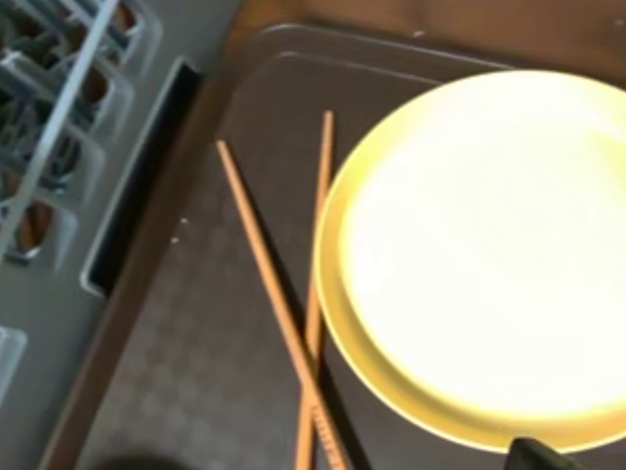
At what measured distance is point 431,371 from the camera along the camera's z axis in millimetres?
348

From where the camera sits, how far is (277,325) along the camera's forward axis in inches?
14.65

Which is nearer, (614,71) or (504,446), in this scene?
(504,446)

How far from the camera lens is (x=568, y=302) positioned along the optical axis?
342 millimetres

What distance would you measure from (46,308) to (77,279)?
0.026m

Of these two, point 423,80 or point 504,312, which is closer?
point 504,312

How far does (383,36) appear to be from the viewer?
0.405 meters

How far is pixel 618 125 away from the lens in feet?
1.149

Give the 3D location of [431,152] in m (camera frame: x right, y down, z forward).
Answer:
(0.061, -0.043, 0.374)

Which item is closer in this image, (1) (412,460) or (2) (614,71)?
(1) (412,460)

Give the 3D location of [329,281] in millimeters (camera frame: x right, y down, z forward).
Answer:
(8, 25, 361)

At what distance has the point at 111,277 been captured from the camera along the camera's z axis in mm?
396

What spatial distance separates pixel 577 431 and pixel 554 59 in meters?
0.189

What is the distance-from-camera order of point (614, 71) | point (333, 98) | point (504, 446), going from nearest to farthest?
point (504, 446), point (614, 71), point (333, 98)

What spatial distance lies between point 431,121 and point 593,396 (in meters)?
0.154

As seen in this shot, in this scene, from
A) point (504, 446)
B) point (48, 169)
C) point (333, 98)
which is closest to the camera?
point (504, 446)

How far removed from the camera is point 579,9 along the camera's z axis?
382mm

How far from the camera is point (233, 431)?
36.3 cm

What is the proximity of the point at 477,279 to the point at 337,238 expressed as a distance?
0.073 meters

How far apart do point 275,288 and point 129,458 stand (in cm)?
13.0

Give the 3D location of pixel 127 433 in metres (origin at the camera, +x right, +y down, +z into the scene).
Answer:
(-0.107, 0.115, 0.377)

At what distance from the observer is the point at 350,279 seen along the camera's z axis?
0.368 meters

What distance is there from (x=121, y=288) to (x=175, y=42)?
149 millimetres
